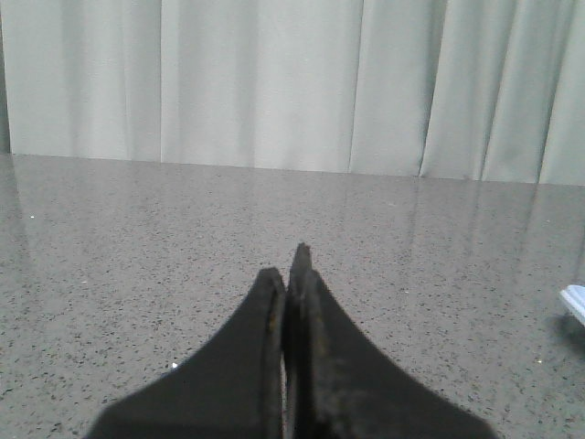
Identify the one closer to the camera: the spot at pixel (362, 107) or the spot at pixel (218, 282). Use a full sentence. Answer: Between the spot at pixel (362, 107) and the spot at pixel (218, 282), the lens is nearest to the spot at pixel (218, 282).
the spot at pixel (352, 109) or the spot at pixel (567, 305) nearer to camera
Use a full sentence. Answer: Comparing the spot at pixel (352, 109) and the spot at pixel (567, 305), the smaller distance from the camera belongs to the spot at pixel (567, 305).
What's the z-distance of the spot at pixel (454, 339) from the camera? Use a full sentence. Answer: The distance between the lens and the spot at pixel (454, 339) is 304 mm.
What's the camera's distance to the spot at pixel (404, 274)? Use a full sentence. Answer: From the lens, the spot at pixel (404, 274) is about 397 mm away.
